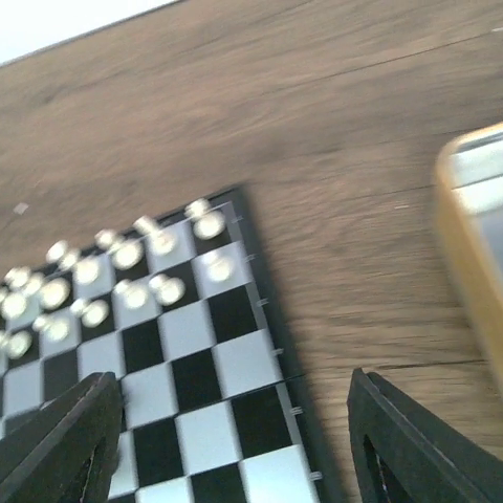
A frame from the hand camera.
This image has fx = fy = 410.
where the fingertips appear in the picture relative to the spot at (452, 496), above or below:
above
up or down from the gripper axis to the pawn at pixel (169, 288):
down
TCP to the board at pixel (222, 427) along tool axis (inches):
3.6
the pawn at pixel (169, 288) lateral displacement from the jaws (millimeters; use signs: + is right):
-41
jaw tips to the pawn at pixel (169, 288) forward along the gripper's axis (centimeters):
16.1
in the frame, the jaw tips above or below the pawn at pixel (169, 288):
below
